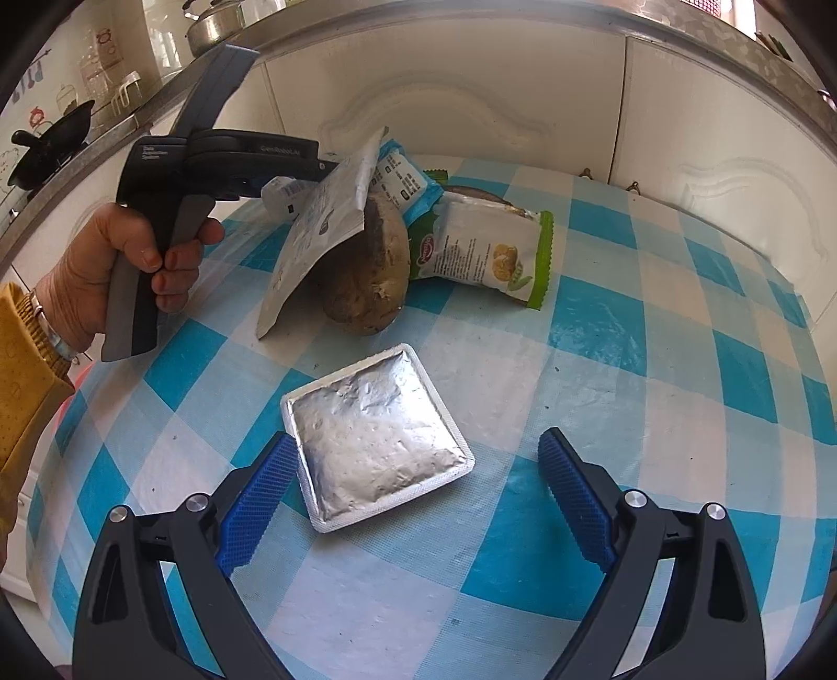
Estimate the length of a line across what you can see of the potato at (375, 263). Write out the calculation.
Physical span ≈ 5.5 cm
Endpoints: (334, 320), (404, 225)
Span in the image = √((404 - 334)² + (320 - 225)²) = 118 px
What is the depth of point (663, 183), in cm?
22.2
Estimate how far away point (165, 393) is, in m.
0.149
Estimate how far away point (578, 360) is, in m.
0.139
